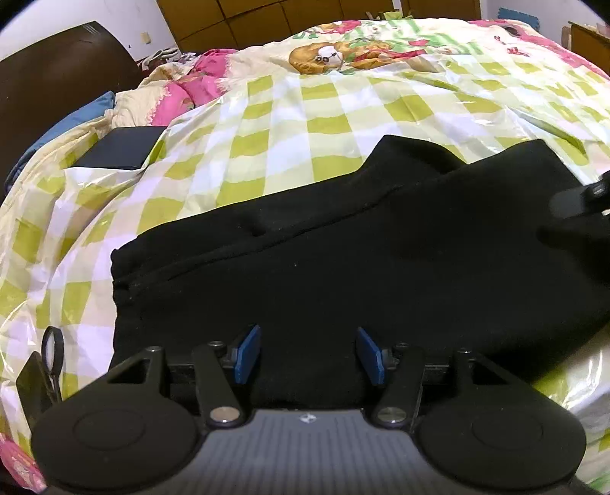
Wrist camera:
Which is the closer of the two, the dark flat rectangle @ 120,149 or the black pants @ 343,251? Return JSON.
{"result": "black pants"}
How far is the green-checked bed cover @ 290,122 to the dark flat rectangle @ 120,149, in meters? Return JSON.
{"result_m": 0.371}
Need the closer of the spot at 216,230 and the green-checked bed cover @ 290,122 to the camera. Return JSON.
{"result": "spot at 216,230"}
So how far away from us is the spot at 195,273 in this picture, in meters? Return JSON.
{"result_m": 0.199}
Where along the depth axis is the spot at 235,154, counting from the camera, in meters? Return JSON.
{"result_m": 0.354}
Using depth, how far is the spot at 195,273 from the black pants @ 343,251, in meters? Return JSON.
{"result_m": 0.108}
